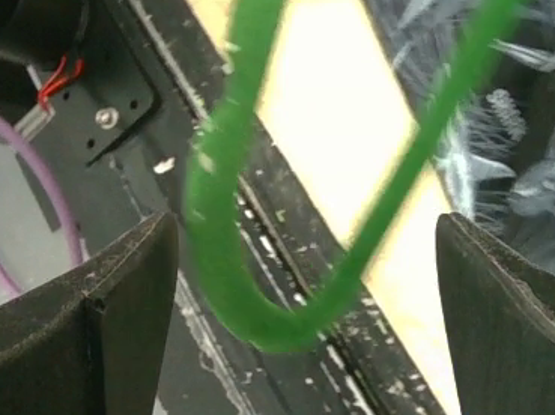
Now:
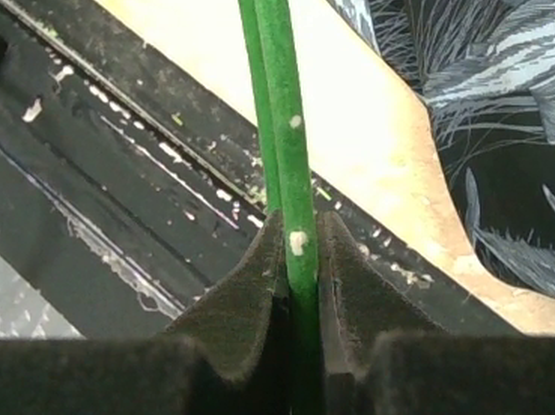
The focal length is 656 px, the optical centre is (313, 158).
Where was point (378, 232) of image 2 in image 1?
[415, 376]
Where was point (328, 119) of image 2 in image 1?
[408, 273]
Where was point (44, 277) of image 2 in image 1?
hidden
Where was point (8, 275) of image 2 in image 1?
hidden
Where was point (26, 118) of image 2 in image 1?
[156, 169]
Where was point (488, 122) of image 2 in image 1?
hidden
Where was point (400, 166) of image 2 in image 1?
hidden
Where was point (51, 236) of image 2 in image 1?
hidden
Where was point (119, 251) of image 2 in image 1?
[197, 309]
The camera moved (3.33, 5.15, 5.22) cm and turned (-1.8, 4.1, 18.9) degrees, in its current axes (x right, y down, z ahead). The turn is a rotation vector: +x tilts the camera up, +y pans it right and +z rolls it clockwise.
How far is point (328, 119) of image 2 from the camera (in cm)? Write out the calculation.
Match in image 1: (408, 273)
Lens distortion: small
With the camera's turn undone = (408, 273) rotated by (1.8, -4.1, -18.9) degrees = (389, 222)
Parallax in y = 222 - 119 = 103 px
Pixels from centre = 222 - 158 = 64 px
Depth = (focal length · move down - pixels from centre · move ahead) / parallax = (656 · 5.15 - 64 · 5.22) / 103 = (3378.4 - 334.08) / 103 = 3044.32 / 103 = 29.6 cm
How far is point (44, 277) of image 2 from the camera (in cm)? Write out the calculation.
Match in image 1: hidden, so can't triangulate
Estimated depth ≈ 34.2 cm
